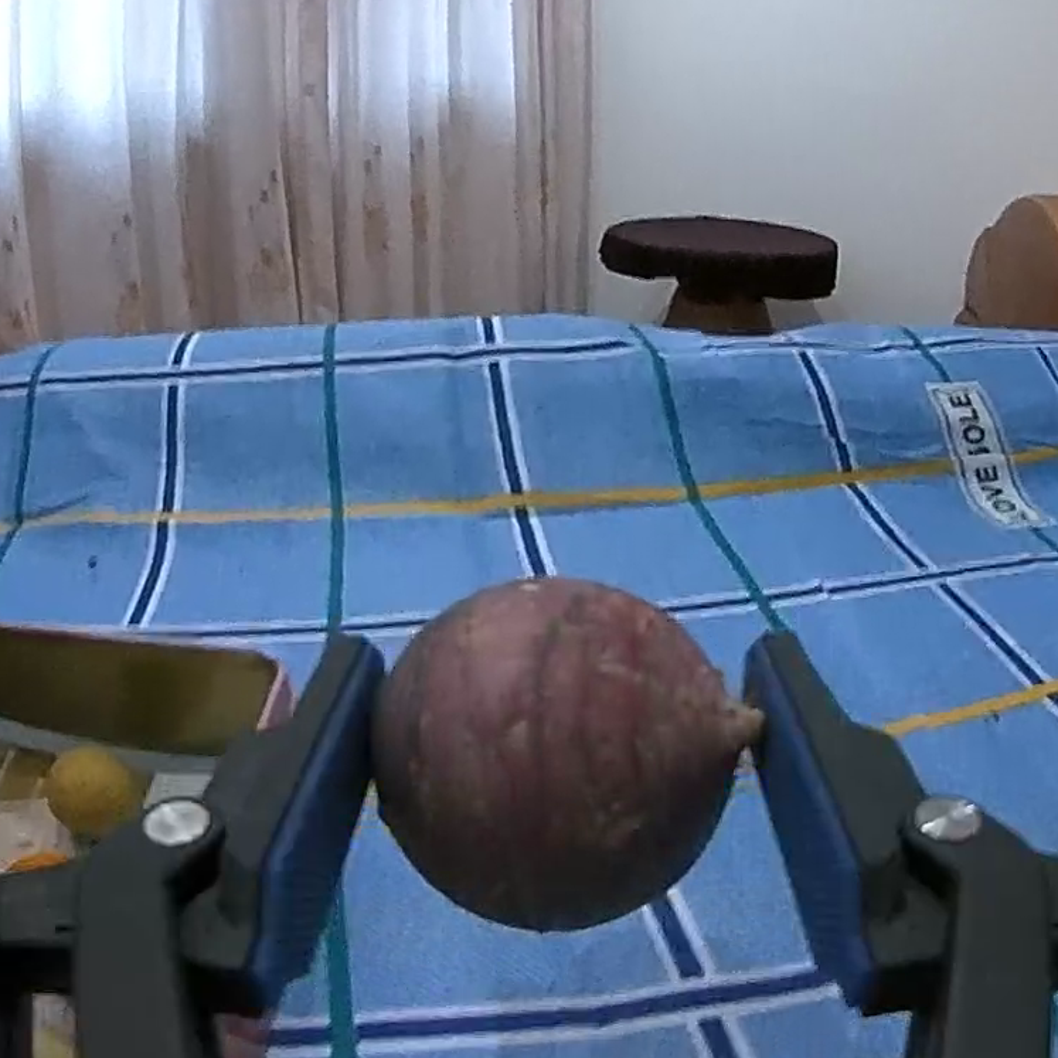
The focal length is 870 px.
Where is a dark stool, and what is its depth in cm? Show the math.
Position in the image: (725, 268)
Edges: (622, 275), (836, 275)
Apparent size = 836 - 622 = 214 px
True size ~ 52.8 cm
Distance from the camera = focal length * true size / apparent size = 870 * 52.8 / 214 = 214.7 cm
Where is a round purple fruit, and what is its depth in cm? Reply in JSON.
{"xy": [560, 741], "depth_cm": 9.2}
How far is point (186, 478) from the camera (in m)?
0.366
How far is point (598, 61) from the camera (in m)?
2.463
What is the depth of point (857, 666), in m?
0.275
